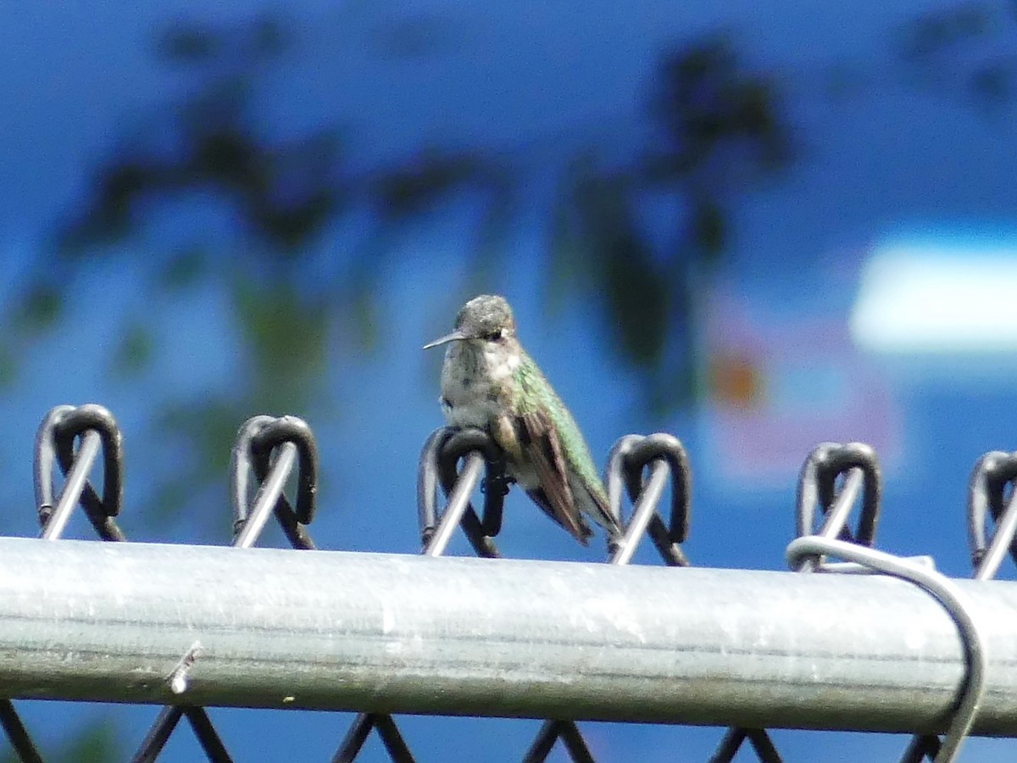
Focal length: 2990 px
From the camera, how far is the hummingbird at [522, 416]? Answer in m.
0.865 metres
